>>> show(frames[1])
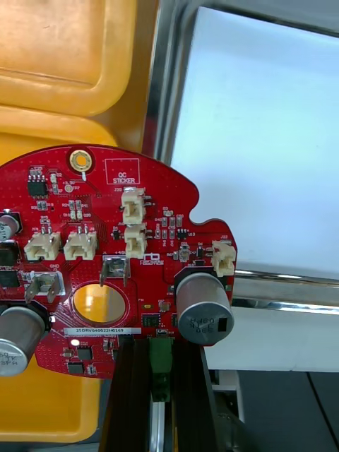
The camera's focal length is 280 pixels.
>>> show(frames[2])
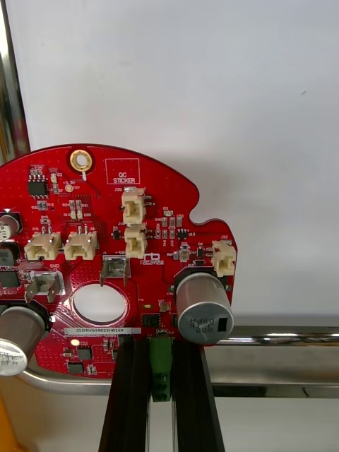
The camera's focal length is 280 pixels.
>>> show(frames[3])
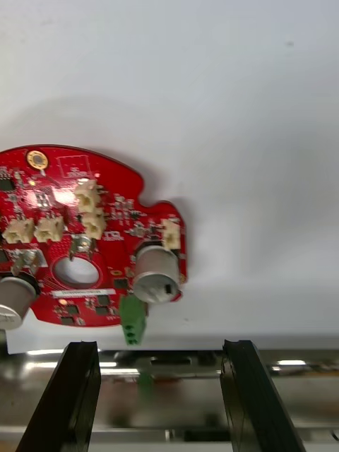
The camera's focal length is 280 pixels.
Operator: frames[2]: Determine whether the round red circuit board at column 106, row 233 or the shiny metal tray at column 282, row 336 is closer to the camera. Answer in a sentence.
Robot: It looks like the round red circuit board is nearer.
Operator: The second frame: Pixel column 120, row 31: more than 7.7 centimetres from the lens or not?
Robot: yes
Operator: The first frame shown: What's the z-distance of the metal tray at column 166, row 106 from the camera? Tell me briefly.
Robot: Roughly 21.0 centimetres.
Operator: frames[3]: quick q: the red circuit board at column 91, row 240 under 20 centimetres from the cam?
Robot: yes
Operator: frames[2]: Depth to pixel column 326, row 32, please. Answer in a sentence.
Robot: It's about 11.0 centimetres away.
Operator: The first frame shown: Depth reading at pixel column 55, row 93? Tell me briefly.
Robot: 15.2 centimetres or so.
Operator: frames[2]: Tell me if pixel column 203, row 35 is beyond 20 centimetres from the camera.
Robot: no
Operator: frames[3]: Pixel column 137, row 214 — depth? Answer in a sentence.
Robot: I'd say 9.8 centimetres.
